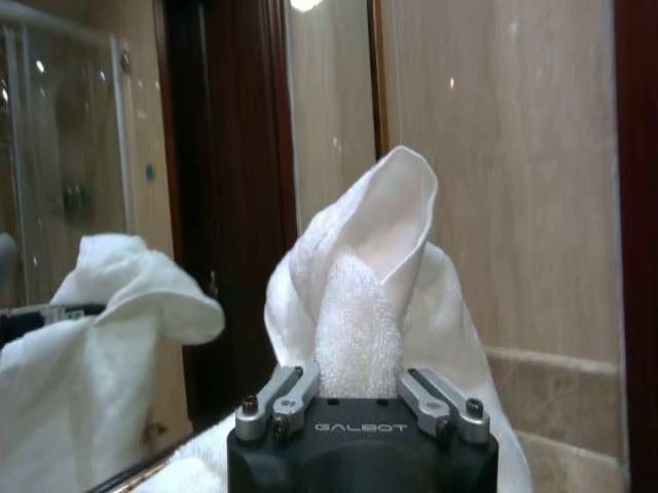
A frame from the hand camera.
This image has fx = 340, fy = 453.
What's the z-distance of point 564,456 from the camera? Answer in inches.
23.6in.

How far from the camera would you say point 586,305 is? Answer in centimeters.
58.6cm.

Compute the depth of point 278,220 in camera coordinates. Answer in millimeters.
1160mm.

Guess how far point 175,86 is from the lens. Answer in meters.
1.364m.

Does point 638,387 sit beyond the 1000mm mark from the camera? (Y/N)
N.

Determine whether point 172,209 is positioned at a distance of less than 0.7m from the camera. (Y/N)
N.

